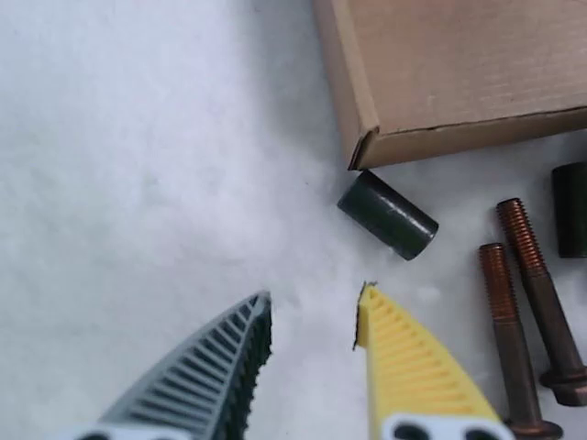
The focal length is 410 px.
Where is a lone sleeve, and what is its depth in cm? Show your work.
Position in the image: (387, 215)
Opposite edges: (350, 186), (427, 245)
Apparent span = sqrt((427 - 350)^2 + (245 - 186)^2) = 97 px
Actual span: about 3.6 cm
Depth = focal length * actual span / apparent span = 410 * 3.6 / 97 = 15.2 cm
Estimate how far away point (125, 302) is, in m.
0.169
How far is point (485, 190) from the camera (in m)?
0.171
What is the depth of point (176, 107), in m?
0.180
